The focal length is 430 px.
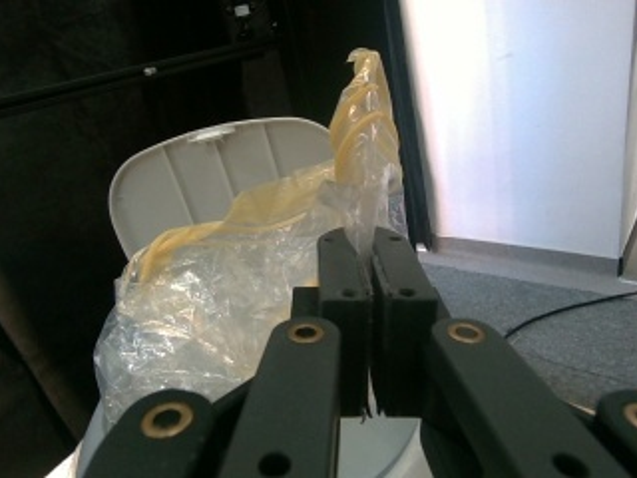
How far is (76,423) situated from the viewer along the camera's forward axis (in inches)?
45.43

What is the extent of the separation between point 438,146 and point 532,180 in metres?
0.384

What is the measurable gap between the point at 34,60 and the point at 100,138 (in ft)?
0.677

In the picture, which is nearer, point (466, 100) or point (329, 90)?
point (329, 90)

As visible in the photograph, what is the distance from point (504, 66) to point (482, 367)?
164.7 centimetres

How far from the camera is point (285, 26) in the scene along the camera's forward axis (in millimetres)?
1334

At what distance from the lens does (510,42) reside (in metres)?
1.420

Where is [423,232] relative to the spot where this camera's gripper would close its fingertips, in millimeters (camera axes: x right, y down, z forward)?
(468, -38, 1864)

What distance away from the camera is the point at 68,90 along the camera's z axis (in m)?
0.983

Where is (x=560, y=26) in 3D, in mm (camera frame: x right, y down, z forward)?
(744, -653, 1315)

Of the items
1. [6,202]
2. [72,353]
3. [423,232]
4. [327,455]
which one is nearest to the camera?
[327,455]

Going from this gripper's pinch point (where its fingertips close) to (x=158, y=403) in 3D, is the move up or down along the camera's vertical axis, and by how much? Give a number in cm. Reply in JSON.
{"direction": "down", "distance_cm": 1.6}

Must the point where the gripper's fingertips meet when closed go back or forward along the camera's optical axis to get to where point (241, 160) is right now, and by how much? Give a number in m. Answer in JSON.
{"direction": "forward", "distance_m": 0.161}

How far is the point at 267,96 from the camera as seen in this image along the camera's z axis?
137.5cm

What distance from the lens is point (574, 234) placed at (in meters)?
1.585

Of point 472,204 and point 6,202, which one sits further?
point 472,204

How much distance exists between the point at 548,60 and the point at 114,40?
1.284 metres

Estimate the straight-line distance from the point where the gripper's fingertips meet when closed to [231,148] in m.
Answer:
0.182

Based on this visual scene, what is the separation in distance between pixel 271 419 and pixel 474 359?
0.032m

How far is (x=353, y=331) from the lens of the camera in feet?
0.268

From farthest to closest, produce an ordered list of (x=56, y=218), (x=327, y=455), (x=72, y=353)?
(x=72, y=353), (x=56, y=218), (x=327, y=455)

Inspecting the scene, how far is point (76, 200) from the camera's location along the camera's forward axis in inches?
41.72

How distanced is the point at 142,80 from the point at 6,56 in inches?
10.84

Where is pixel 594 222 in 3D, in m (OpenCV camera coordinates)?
(0.981, -0.060, 1.522)

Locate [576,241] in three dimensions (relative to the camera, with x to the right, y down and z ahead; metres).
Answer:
(0.959, 0.011, 1.594)

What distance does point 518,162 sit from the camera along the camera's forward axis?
1.589m

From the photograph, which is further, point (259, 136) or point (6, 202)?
point (6, 202)
